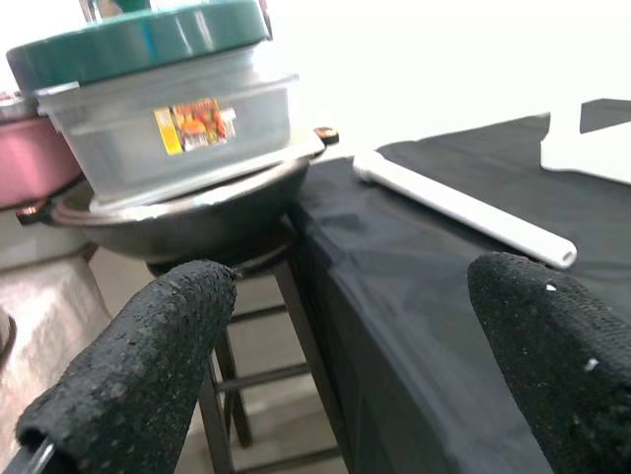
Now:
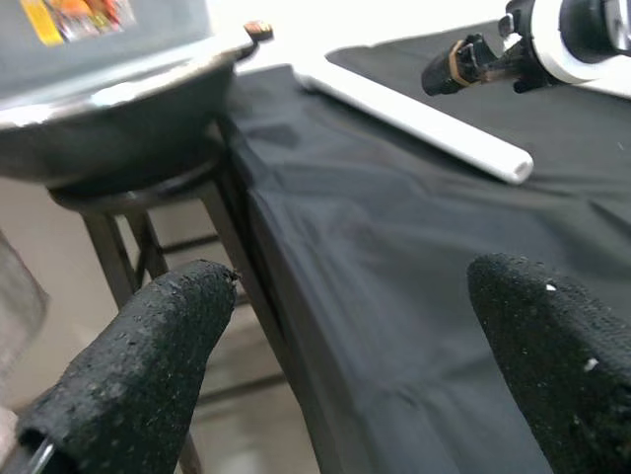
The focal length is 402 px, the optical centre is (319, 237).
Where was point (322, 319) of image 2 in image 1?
[408, 381]
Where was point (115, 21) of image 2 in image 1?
[222, 136]
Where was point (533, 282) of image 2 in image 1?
on the gripper
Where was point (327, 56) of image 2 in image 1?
[379, 151]
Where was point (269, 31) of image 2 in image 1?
[336, 135]
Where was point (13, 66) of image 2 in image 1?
[140, 169]
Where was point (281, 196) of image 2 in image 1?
[358, 276]
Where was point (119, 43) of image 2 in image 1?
[221, 151]
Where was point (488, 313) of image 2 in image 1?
on the gripper
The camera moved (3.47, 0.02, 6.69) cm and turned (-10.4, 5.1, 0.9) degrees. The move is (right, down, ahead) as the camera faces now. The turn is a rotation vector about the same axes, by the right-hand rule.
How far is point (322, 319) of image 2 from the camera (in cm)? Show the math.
In image 1: (408, 381)
Lens distortion: small
Corrected for the turn = (408, 381) rotated by (10.4, -5.1, -0.9) degrees = (369, 300)
Parallax in x = 369 - 322 = 47 px
Pixels from centre = 369 - 319 = 50 px
Depth = (focal length * move right - pixels from centre * move ahead) / parallax = (402 * 3.47 - 50 * 6.69) / 47 = (1394.94 - 334.5) / 47 = 1060.44 / 47 = 22.6 cm
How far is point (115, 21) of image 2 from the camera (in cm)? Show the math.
In image 1: (222, 136)
Lens distortion: small
Corrected for the turn = (222, 136) rotated by (10.4, -5.1, -0.9) degrees = (173, 52)
Parallax in x = 173 - 115 = 58 px
Pixels from centre = 173 - 319 = -146 px
Depth = (focal length * move right - pixels from centre * move ahead) / parallax = (402 * 3.47 - (-146) * 6.69) / 58 = (1394.94 - (-976.74)) / 58 = 2371.68 / 58 = 40.9 cm
